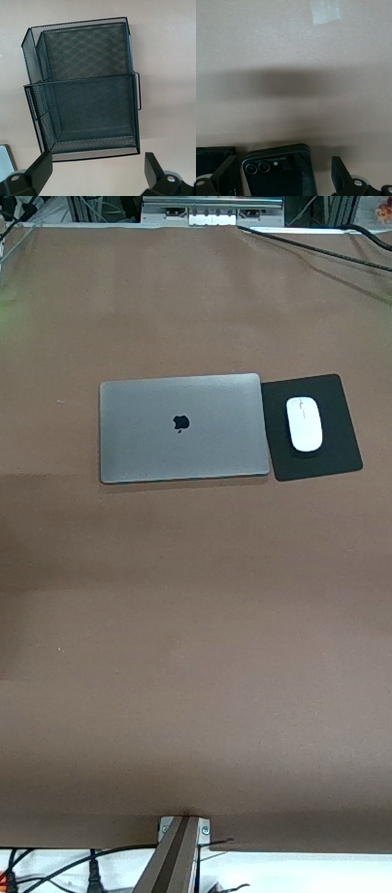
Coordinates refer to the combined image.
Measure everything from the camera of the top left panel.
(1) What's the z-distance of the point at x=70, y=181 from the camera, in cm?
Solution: Approximately 60.7 cm.
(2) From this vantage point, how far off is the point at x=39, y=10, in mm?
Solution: Approximately 459 mm.
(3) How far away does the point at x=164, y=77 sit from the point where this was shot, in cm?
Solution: Approximately 47.9 cm.
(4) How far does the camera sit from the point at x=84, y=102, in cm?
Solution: Approximately 51.5 cm.
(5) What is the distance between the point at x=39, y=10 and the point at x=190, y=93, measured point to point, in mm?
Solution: Approximately 520 mm.
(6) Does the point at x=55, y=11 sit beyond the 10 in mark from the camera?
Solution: Yes.
